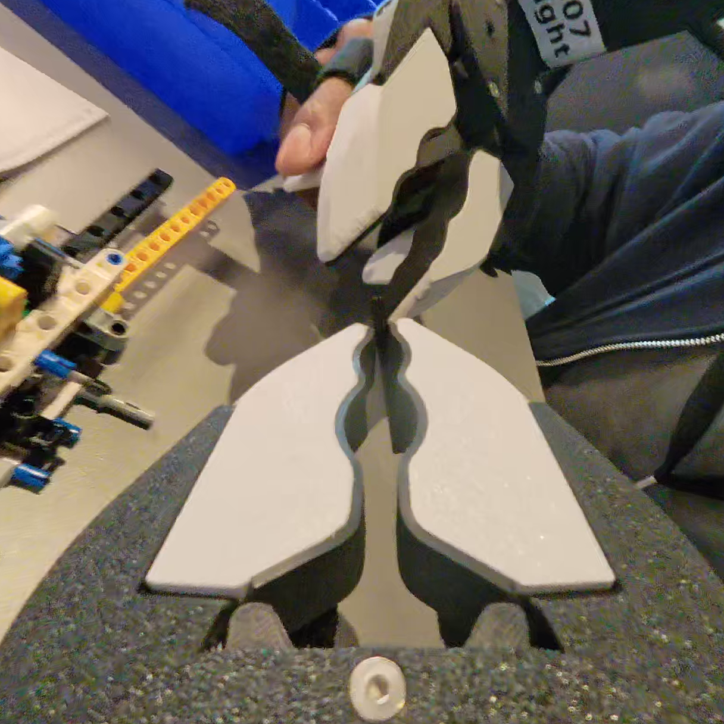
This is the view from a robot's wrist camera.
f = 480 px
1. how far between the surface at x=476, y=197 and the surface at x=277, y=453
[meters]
0.136 meters.
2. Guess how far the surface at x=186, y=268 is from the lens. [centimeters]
22.5 centimeters.
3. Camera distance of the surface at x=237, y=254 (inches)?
9.8 inches.
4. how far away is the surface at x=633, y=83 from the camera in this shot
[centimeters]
69.9 centimeters.
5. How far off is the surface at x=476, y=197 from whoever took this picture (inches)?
7.1 inches.
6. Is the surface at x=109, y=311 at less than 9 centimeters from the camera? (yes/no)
No.
